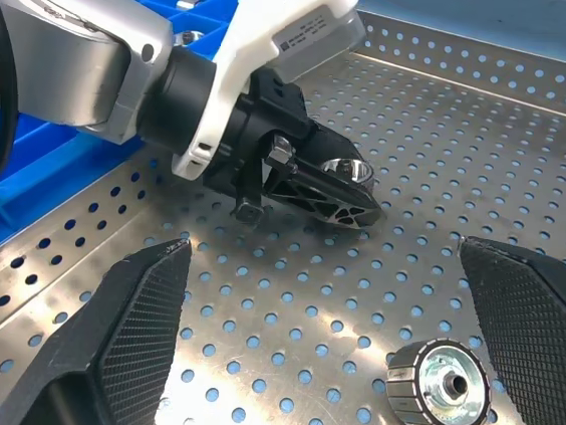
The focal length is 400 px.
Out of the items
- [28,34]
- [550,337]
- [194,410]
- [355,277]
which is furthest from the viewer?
[355,277]

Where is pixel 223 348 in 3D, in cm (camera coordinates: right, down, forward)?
(-3.0, 6.9, 20.2)

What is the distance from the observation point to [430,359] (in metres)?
0.162

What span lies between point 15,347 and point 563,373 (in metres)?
0.232

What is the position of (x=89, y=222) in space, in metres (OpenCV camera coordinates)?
(-0.115, 0.006, 0.233)

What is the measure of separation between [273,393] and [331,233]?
10.3cm

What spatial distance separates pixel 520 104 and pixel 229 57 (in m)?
0.298

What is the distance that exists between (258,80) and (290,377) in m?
0.146

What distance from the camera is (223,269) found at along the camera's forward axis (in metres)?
0.234

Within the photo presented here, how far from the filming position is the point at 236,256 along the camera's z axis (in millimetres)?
240

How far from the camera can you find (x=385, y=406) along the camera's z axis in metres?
0.182

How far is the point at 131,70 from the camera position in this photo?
0.169m

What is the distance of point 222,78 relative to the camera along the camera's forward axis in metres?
0.175

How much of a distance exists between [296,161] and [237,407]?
0.395 ft

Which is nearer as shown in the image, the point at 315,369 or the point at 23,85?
the point at 23,85

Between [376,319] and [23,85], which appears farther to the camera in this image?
[376,319]

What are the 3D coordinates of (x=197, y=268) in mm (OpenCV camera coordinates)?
(-51, 33, 234)

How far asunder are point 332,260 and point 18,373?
6.83 inches

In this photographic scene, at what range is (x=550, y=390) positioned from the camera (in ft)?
0.224

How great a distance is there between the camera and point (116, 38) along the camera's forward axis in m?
0.160

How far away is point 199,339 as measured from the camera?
20.5cm

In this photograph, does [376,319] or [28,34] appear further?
[376,319]

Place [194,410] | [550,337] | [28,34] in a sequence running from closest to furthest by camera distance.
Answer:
[550,337]
[28,34]
[194,410]
